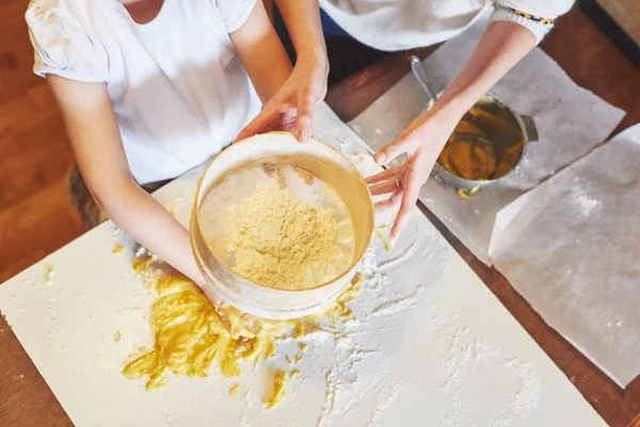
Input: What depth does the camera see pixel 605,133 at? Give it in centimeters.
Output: 152.0 centimeters
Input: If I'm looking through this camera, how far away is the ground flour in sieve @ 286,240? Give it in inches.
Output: 40.5 inches
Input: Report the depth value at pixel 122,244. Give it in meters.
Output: 1.284 meters
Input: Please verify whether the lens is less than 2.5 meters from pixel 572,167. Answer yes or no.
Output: yes
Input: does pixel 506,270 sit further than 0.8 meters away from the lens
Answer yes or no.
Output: yes
